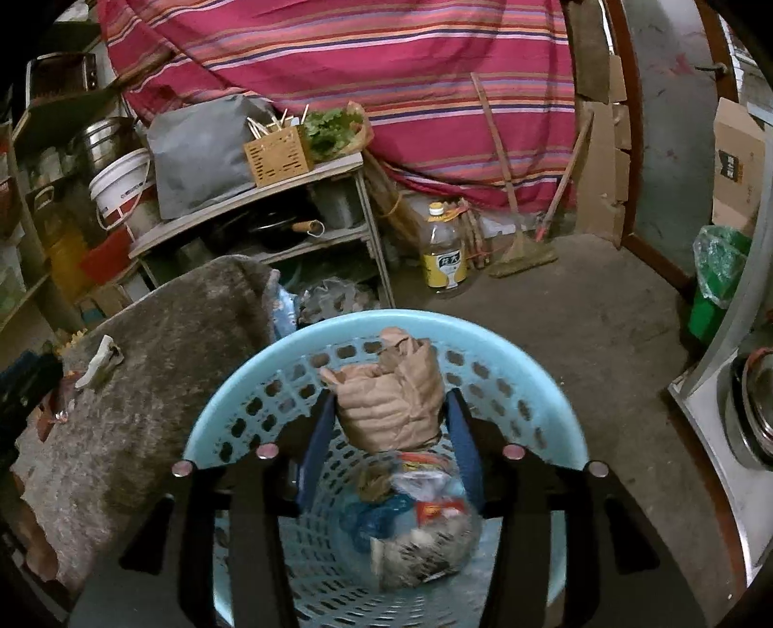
Question: Ignore everything else; how wide is the bottle at pixel (444, 258)? I need it in cm. A rough figure will do. Return JSON.
Answer: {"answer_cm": 15}

Question: Quick one: depth of the light blue perforated basket? I need it in cm. A rough figure will do. Return JSON.
Answer: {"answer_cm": 20}

